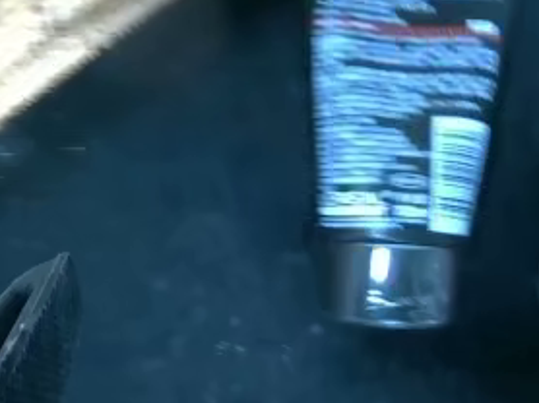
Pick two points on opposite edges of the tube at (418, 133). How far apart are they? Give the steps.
Real size ≈ 5.6 cm
Edges: (314, 129), (490, 136)
Size in the image = sqrt((490 - 314)^2 + (136 - 129)^2) = 176 px
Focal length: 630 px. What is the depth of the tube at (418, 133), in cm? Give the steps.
Depth = focal length * real size / size in the image = 630 * 5.6 / 176 = 20.0 cm
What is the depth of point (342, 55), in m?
0.198
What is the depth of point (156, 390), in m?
0.259
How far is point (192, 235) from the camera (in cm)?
23.8
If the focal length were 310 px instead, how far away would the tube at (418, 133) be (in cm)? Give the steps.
Depth = focal length * real size / size in the image = 310 * 5.6 / 176 = 9.9 cm
